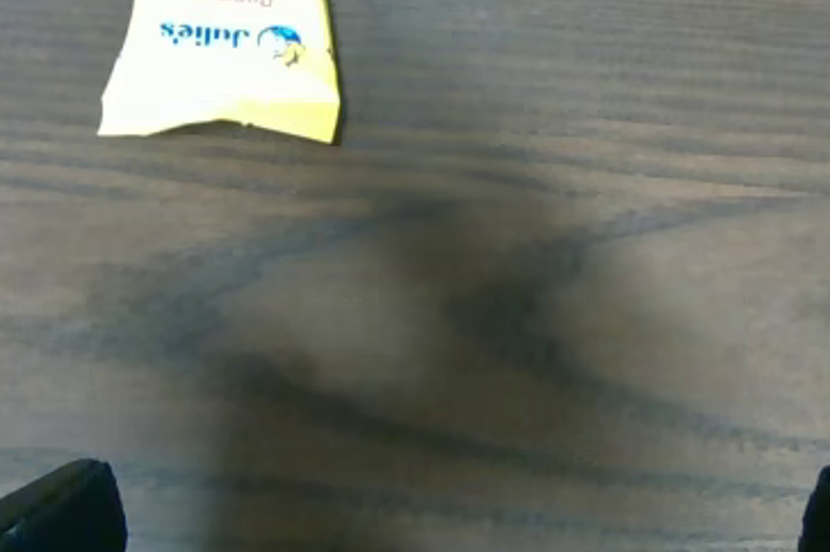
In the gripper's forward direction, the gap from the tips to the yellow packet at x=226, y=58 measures 0.14 m.
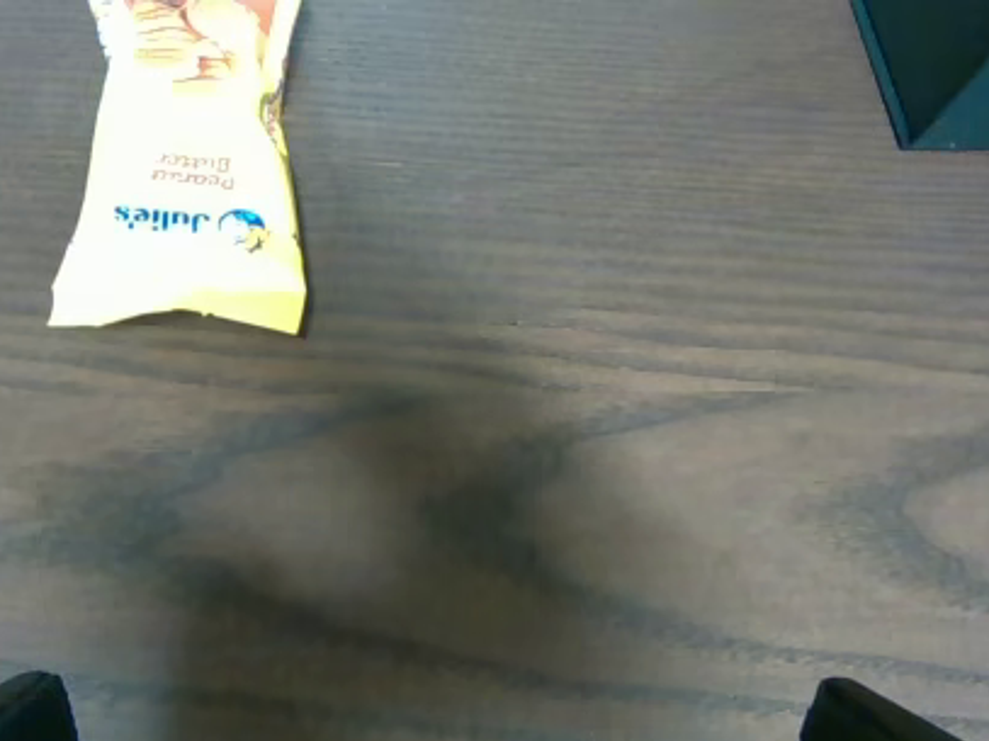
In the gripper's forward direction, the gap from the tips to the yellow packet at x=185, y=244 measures 0.14 m.
